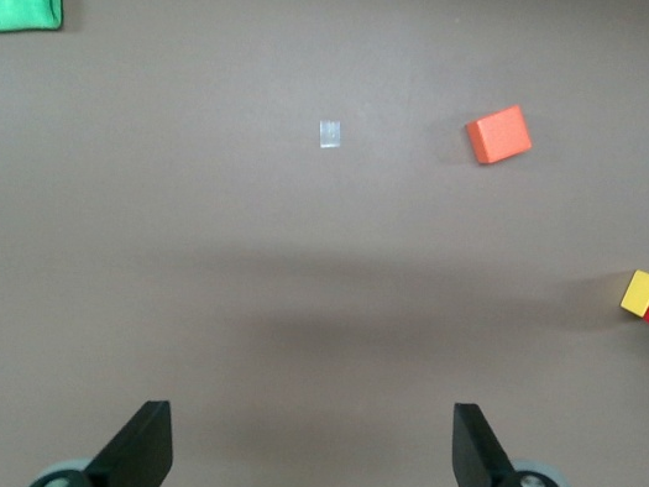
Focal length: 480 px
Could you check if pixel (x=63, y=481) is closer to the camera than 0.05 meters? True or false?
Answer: false
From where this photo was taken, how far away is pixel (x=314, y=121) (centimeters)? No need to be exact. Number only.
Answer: 56
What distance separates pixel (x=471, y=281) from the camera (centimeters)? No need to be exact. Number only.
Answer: 58
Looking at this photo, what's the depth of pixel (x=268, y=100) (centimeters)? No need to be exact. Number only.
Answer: 56
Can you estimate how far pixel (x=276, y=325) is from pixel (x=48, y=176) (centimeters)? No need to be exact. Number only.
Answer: 33
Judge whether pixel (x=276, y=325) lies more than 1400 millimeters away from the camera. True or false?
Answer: false
